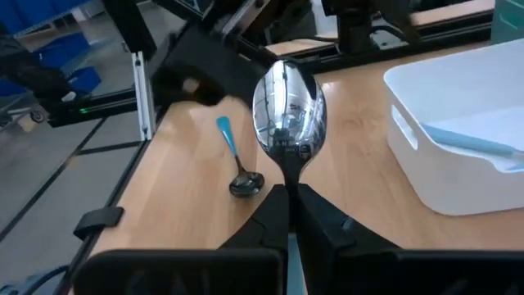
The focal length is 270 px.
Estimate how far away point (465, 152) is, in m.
0.26
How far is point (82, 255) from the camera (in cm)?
29.1
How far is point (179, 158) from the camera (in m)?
0.38
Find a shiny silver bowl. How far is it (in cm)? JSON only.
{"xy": [288, 105], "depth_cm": 10.0}
